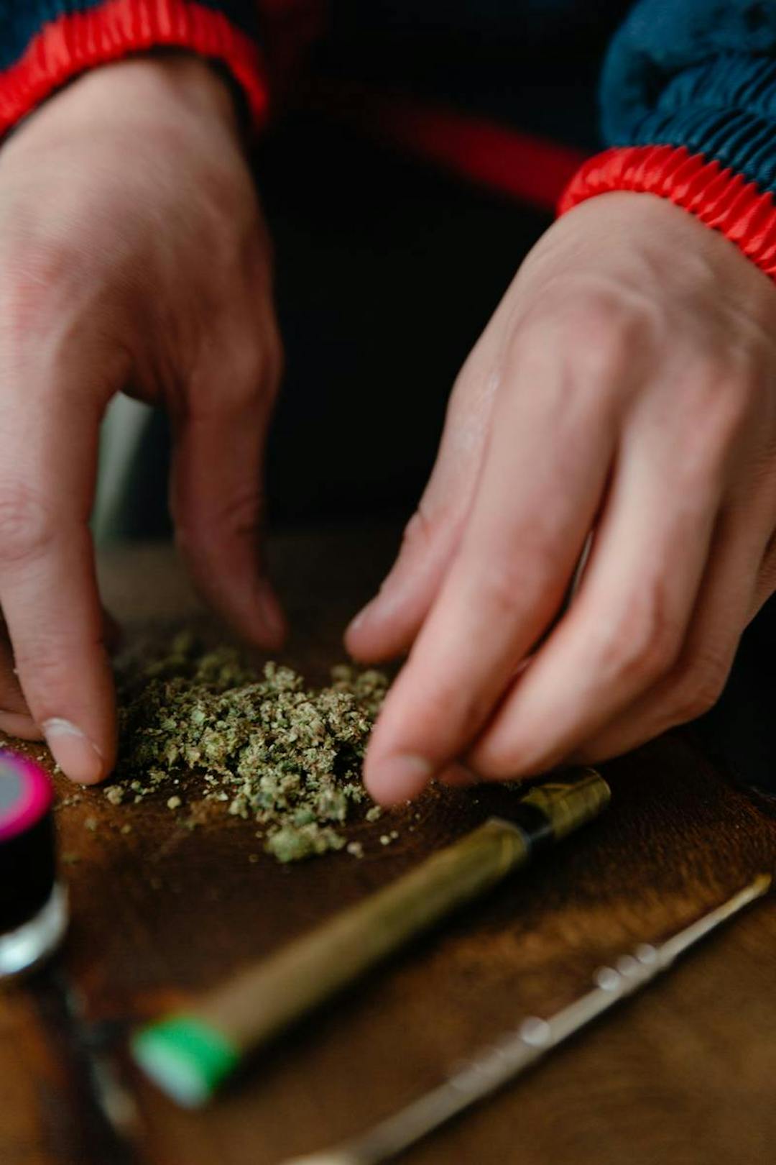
Let me know the depth of the green filter tip located at column 185, row 1058.
1) 251 mm 2) 115 mm
-> 1
Distance of the green filter tip located at column 185, row 1058 relative to point column 572, row 410?
1) 361 mm 2) 129 mm 3) 216 mm
-> 2
Find out if point column 67, row 342 is farther than 700 mm from the camera
1) Yes 2) No
-> 2
Is point column 572, row 410 or is point column 693, row 807 the farther one from the camera?
1) point column 693, row 807 2) point column 572, row 410
-> 1
Say the depth of point column 632, row 404.
1) 291 mm 2) 1366 mm 3) 2962 mm 4) 630 mm
-> 1
